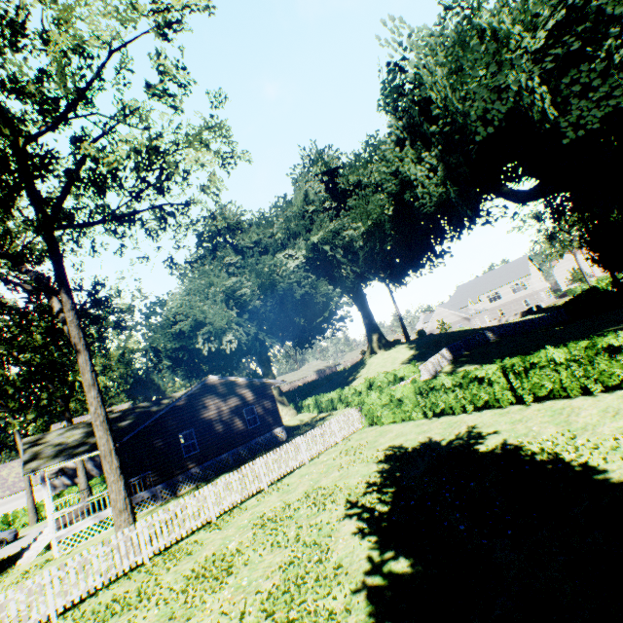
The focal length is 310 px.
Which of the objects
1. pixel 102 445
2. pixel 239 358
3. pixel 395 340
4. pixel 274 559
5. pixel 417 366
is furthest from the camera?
pixel 395 340

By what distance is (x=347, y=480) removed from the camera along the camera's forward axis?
11.6 m

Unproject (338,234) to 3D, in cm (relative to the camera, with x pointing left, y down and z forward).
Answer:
(-350, -1011, 4069)

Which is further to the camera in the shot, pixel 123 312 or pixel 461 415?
pixel 123 312

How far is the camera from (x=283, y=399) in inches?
1454

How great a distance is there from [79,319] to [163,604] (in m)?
10.5

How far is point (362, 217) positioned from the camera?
109 feet

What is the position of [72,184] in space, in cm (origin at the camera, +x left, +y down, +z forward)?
(967, -514, 1260)

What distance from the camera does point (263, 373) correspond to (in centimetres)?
3766

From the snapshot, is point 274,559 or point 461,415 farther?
point 461,415

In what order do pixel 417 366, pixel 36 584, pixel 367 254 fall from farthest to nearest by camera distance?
pixel 367 254
pixel 417 366
pixel 36 584

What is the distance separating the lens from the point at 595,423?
8.81 m

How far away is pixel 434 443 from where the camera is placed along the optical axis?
39.4 feet

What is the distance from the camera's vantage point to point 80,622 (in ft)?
27.9

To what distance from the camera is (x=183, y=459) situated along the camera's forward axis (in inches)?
821

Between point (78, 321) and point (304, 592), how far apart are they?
1265 cm

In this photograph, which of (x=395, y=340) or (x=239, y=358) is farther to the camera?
(x=395, y=340)

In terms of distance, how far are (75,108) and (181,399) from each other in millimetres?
17064

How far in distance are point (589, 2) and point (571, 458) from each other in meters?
17.9

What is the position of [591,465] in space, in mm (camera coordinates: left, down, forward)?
(-6264, 3454, 6973)

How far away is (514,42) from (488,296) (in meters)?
73.6

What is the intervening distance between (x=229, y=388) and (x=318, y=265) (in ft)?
52.2

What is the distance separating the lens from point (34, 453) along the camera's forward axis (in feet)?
59.7
